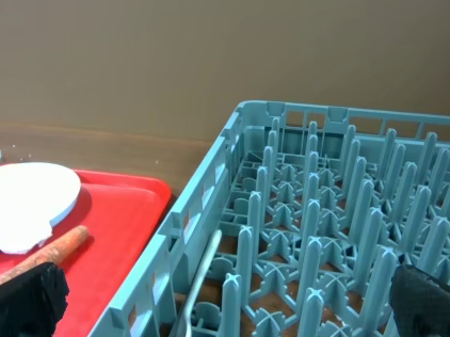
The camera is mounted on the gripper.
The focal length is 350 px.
<question>what sideways move puts the gripper in line with the carrot? Tell me briefly.</question>
<answer>0.171 m to the left, roughly.</answer>
<question>Work out how far the carrot is from the camera's viewpoint. Tell me briefly.</question>
<answer>Looks like 0.345 m.</answer>
